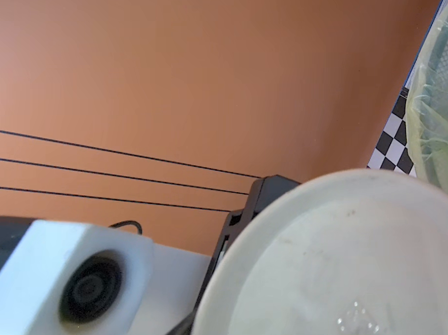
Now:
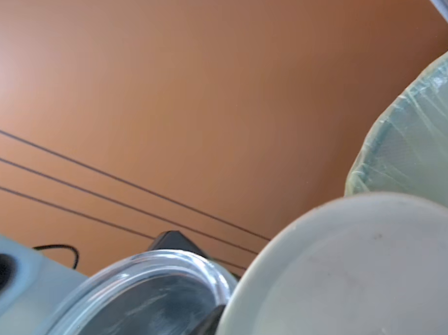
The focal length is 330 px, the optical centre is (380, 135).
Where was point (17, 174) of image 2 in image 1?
[12, 168]
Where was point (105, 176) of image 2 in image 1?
[110, 153]
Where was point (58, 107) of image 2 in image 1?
[30, 85]
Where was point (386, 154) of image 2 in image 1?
out of view
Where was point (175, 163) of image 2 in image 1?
[182, 124]
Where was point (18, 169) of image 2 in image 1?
[11, 163]
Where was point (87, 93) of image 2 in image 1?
[59, 62]
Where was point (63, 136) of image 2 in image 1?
[49, 117]
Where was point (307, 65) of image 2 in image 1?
out of view
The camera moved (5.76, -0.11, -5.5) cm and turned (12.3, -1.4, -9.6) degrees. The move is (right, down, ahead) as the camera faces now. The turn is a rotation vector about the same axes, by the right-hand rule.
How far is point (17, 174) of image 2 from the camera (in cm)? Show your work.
In image 1: (12, 168)
Lens distortion: small
With the camera's turn undone = (12, 168) rotated by (-12.3, 1.4, 9.6) degrees = (15, 177)
Shift in y = 177 - 174 = 3 px, too small to triangulate
Depth by eye: about 48.8 cm
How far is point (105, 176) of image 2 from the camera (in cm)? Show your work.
In image 1: (110, 153)
Lens distortion: small
With the camera's turn undone = (110, 153) rotated by (-12.3, 1.4, 9.6) degrees = (113, 179)
Shift in x = 113 - 105 = 8 px, too small to triangulate
Depth by eye: about 54.0 cm
